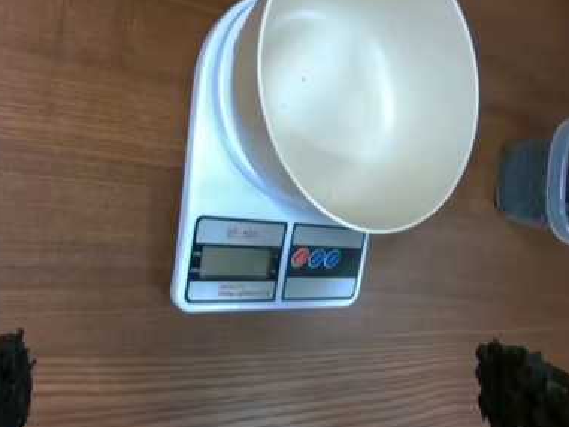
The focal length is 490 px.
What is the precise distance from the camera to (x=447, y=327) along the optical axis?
0.466 metres

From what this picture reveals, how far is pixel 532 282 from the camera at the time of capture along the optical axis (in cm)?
54.2

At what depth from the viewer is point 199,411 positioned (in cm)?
32.9

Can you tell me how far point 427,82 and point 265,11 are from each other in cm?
15.1

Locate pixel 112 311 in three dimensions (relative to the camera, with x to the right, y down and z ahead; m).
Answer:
(-0.104, 0.059, 0.293)

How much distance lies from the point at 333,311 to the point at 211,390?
11.3 centimetres

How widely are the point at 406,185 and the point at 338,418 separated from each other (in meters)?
0.201

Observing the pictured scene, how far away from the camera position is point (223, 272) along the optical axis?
1.025 feet

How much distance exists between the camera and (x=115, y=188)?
288mm

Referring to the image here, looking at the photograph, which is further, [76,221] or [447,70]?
[447,70]

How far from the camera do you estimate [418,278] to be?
1.448ft

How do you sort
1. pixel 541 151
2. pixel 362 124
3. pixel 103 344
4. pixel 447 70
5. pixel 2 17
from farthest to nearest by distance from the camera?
pixel 541 151 → pixel 362 124 → pixel 447 70 → pixel 103 344 → pixel 2 17

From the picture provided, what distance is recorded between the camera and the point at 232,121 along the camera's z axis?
270mm

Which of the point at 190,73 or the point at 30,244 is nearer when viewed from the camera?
the point at 30,244

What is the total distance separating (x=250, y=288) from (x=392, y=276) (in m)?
0.150

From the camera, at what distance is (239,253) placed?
0.316 meters

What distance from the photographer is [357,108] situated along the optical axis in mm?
354

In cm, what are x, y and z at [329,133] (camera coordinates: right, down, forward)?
(3.2, -5.7, 34.6)

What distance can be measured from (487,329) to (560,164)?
17.9cm

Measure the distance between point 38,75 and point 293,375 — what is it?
26.9 centimetres

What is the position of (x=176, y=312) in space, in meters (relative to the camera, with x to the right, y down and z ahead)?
(-0.070, 0.064, 0.315)

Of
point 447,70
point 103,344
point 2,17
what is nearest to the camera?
point 2,17

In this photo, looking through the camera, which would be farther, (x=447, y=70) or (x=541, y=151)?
(x=541, y=151)
